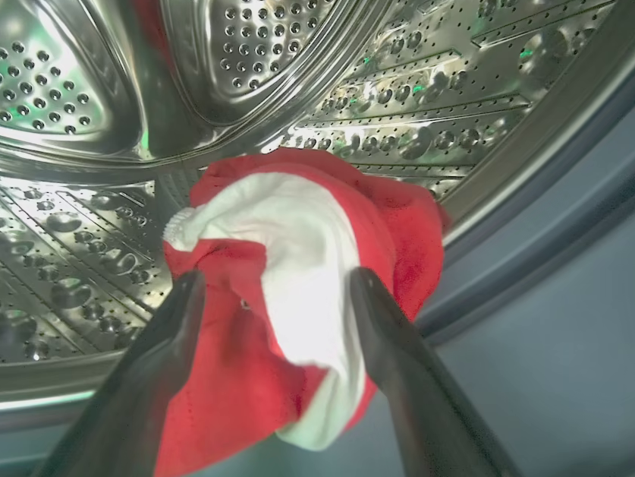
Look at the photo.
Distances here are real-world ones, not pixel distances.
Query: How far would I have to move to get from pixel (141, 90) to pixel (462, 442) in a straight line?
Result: Approximately 13.5 inches.
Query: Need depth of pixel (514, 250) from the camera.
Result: Somewhere near 4.3 inches.
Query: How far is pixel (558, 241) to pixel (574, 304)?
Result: ~0.6 inches
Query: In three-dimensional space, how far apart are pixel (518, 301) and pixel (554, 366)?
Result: About 0.7 inches apart.
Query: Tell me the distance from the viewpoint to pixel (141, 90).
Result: The depth is 12.1 inches.
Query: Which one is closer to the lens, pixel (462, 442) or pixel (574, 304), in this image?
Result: I'd say pixel (462, 442).
